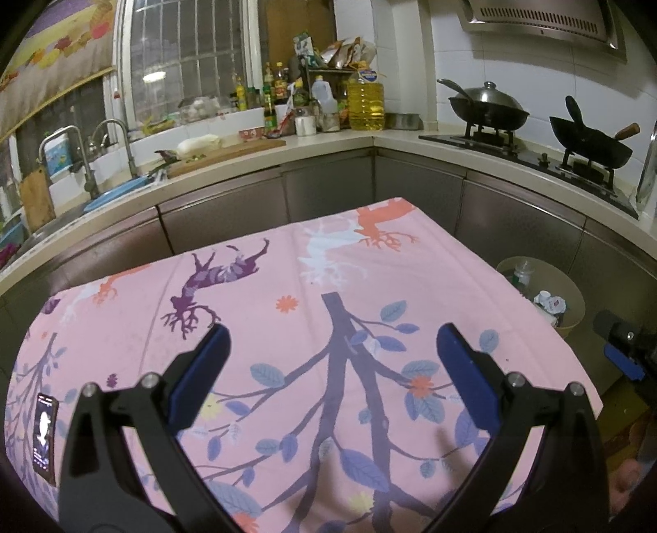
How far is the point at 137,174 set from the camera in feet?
2.421

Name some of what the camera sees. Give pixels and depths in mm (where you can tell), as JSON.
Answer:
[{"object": "phone", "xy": [44, 435]}, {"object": "counter", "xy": [329, 144], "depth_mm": 760}, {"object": "pink floral tablecloth", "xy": [288, 287], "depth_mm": 367}, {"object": "sink", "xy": [60, 222]}]

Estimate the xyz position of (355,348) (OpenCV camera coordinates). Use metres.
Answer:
(0.026, 0.100, 0.274)

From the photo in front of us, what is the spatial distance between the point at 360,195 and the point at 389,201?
389 millimetres

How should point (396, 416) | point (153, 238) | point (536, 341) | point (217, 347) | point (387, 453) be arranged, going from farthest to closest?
point (153, 238)
point (536, 341)
point (396, 416)
point (387, 453)
point (217, 347)

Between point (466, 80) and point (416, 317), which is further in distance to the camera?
point (466, 80)

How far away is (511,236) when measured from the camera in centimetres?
55.7

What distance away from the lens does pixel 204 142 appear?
815 mm

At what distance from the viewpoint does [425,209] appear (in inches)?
31.12

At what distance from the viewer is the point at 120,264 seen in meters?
0.518

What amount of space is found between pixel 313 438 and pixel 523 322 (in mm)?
296

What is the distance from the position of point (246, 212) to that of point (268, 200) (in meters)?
0.077

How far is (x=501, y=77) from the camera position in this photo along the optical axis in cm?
70.4

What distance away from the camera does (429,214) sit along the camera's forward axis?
0.780 metres

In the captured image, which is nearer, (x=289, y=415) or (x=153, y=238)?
(x=289, y=415)

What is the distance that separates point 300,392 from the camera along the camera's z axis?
233mm

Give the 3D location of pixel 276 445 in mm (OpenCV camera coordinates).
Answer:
(-52, 175, 187)

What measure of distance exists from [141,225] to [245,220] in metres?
0.314
